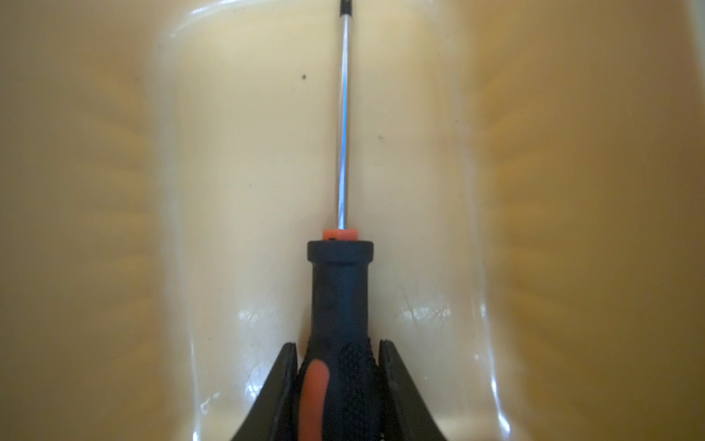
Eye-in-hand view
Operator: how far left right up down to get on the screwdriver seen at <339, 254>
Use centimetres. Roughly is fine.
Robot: left by 0 centimeters, then up by 4 centimeters
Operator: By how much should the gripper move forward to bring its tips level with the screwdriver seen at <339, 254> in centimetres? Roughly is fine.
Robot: 1 centimeter
